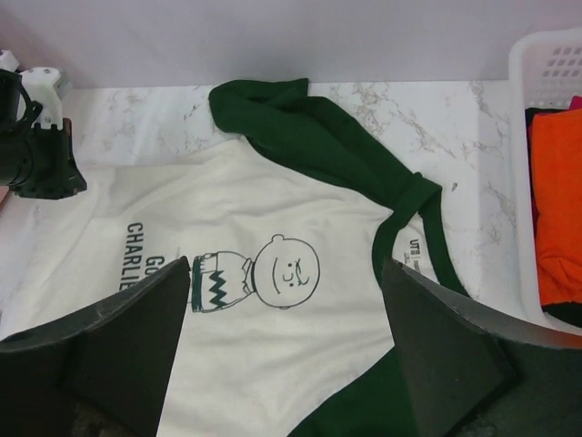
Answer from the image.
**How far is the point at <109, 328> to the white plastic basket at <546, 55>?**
0.517 metres

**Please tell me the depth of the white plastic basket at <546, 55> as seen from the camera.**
0.408 metres

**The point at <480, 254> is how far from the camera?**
0.425 metres

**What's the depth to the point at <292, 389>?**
0.413 metres

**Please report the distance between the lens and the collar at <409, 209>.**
0.447 metres

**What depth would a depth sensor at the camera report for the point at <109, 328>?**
0.083 metres

